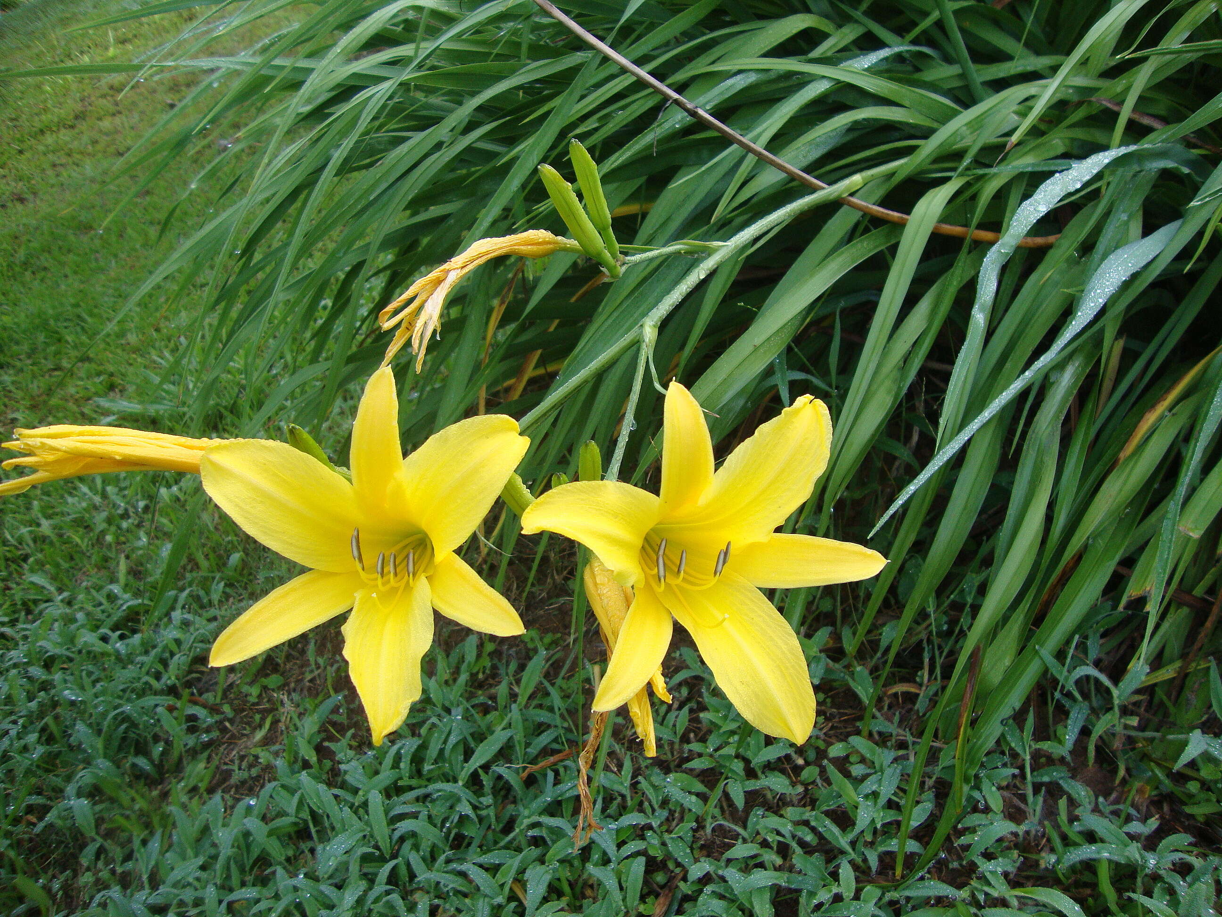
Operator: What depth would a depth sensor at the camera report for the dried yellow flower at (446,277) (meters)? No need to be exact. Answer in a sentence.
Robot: The dried yellow flower at (446,277) appears at a camera distance of 0.31 m.
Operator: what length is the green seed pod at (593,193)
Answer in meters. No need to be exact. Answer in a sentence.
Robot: The longest measurement of the green seed pod at (593,193) is around 0.04 m.
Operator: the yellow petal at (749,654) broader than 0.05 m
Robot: no
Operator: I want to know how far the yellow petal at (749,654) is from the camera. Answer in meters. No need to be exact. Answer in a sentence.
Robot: Judging by eye, the yellow petal at (749,654) is 0.29 m from the camera.
